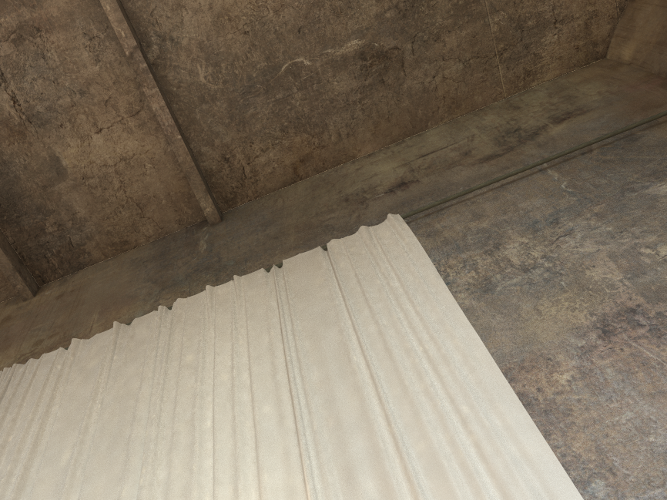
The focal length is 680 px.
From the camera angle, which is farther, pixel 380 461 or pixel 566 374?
pixel 566 374

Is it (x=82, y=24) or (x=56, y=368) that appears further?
(x=82, y=24)

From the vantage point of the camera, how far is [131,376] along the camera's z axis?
22.7 ft

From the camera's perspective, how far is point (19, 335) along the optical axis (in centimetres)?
935

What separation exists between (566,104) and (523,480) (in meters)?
6.83

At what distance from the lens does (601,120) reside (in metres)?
8.80

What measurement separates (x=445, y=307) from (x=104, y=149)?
6.28 meters

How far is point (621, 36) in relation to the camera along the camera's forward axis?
34.1 feet

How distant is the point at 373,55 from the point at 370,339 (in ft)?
18.0

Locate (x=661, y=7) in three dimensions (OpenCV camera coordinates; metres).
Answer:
(4.40, -3.22, 9.68)

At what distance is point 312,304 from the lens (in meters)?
6.91

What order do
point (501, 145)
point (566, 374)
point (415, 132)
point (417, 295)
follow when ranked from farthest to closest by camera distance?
point (415, 132) → point (501, 145) → point (417, 295) → point (566, 374)

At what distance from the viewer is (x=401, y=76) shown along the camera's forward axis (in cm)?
1038

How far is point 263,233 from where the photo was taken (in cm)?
946

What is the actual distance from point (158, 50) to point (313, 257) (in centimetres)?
404

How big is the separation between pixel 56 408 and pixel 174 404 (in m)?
1.63

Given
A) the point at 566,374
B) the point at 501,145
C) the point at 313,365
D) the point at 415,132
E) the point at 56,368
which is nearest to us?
the point at 566,374

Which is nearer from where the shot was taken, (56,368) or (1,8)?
(56,368)

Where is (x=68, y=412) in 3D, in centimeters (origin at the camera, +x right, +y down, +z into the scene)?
(-270, 165, 669)

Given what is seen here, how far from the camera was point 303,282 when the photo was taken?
7.45 metres

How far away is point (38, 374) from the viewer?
7.68m

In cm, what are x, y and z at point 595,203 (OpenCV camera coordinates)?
(267, -46, 707)

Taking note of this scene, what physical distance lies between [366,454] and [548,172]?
4.63 meters
